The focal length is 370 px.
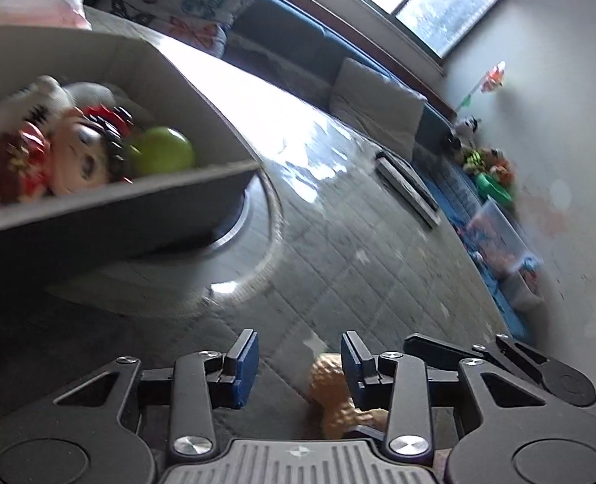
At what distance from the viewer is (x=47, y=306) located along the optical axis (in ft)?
0.540

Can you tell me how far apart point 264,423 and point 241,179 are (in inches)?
6.09

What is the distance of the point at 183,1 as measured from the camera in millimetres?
1241

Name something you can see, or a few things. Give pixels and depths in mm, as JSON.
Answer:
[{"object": "tan bumpy toy", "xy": [334, 390], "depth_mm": 213}, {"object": "green ball", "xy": [159, 150], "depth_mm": 233}, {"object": "dark flat remote", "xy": [403, 185], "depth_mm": 630}, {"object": "doll", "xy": [73, 154], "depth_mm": 172}, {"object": "white plush", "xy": [34, 98], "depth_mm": 178}, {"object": "pink packet", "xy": [29, 11], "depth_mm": 216}]

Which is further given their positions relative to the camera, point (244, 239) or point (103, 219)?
point (244, 239)

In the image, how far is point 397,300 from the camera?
381 millimetres

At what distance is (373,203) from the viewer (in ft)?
1.712

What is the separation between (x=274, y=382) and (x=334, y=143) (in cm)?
45.3

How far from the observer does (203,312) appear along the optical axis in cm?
22.9

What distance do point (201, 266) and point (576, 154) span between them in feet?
7.363

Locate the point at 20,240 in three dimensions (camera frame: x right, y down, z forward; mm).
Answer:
(-112, -1, 121)

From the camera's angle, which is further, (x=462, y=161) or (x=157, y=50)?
(x=462, y=161)

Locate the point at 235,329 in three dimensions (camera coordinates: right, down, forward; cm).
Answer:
(-4.1, 5.6, 23.5)

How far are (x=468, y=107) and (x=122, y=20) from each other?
252.4 cm

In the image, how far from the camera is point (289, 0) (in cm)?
167.0

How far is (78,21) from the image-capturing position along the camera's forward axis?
26.8 centimetres

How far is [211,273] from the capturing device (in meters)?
0.256

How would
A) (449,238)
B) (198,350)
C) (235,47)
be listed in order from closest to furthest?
(198,350) < (449,238) < (235,47)
